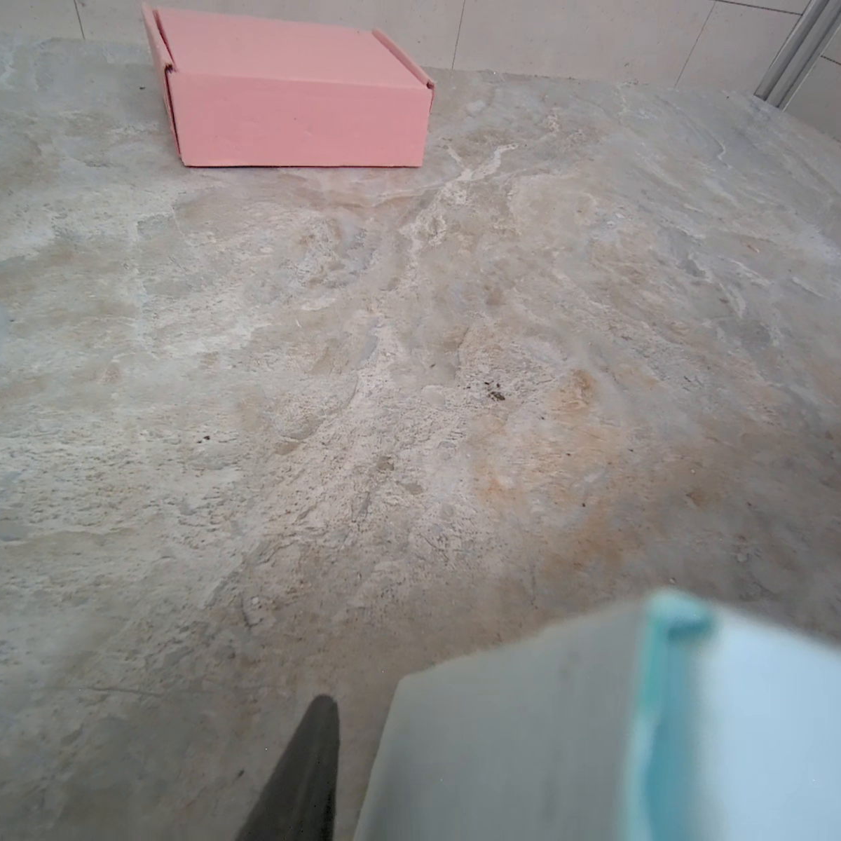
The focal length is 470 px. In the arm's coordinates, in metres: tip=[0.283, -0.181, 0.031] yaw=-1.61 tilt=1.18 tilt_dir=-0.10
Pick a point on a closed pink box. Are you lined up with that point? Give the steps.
Closed pink box: pixel (298, 95)
Where the gripper would land if lowered straight down: (367, 749)
Gap right in the picture ≈ -0.048 m
Gap up in the picture ≈ 0.285 m
Picture right, in the arm's axes = (cos(yaw), sin(yaw)) = (cos(-1.61), sin(-1.61)) = (-0.039, -0.999)
Picture up, in the arm's axes = (-sin(yaw), cos(yaw)) = (0.999, -0.039)
Move = gap right · picture right + gap up · picture up = -0.048 · (-0.039, -0.999) + 0.285 · (0.999, -0.039) = (0.287, 0.037) m
New position = tip + move = (0.283, -0.181) + (0.287, 0.037) = (0.570, -0.144) m
Distance to move = √(0.287² + 0.037²) = 0.289 m
Lined up (within 0.02 m)? 0.289 ≥ 0.02, so no
